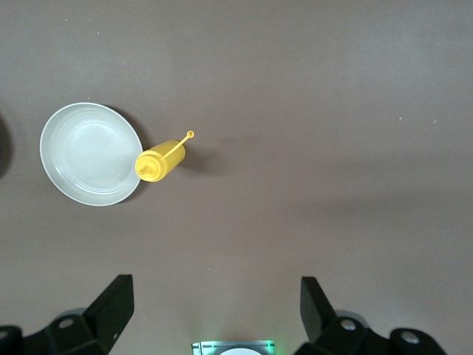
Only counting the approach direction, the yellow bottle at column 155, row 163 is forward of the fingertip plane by 25.5 cm.
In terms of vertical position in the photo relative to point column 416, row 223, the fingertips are further down.
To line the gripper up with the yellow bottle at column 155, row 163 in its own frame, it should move 10.6 cm left and 5.3 cm up.
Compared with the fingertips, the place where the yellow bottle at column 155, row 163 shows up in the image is higher.
